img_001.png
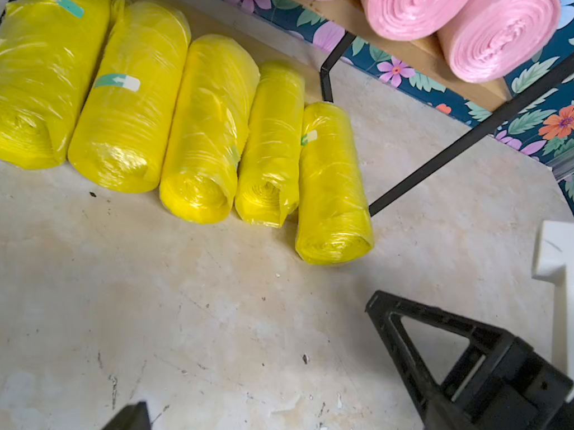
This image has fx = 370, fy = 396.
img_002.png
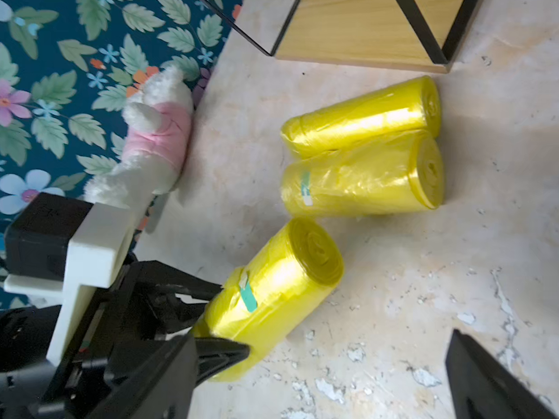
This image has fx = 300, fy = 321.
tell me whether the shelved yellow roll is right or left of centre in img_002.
right
